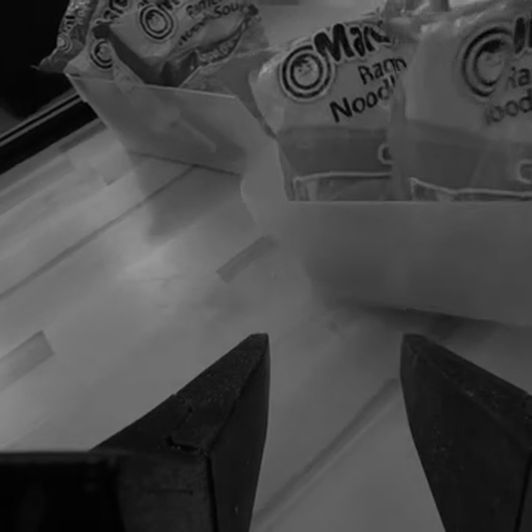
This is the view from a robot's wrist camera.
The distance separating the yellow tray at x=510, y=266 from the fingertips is 9 centimetres.
